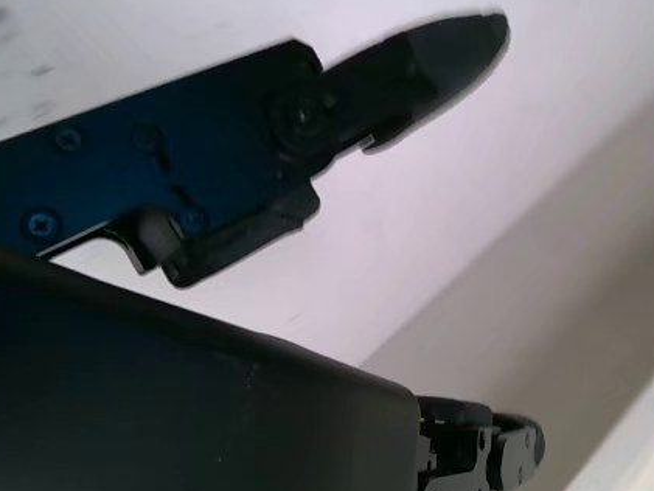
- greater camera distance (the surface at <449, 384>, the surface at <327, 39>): surface at <449, 384>
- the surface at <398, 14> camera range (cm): 43
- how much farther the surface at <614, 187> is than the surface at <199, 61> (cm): 60
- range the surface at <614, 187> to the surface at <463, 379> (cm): 40
